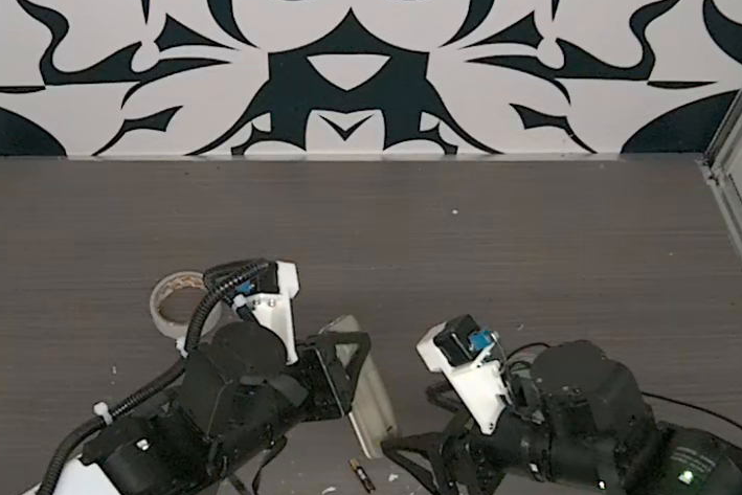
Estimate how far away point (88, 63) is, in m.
1.142
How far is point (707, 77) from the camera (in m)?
1.167
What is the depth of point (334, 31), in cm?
110.6
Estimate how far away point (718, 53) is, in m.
1.137
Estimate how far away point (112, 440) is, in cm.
56.3
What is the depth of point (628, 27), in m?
1.106
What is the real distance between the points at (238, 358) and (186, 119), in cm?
71.6
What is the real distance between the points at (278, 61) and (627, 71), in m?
0.504
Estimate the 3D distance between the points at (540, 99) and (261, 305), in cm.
69.7
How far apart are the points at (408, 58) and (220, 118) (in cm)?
29.8
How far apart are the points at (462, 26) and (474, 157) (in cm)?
24.0
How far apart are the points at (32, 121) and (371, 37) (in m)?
0.530
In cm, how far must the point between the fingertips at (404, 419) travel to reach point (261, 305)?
18.1
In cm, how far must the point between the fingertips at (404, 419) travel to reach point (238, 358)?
24.0
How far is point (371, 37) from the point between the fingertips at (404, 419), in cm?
58.4
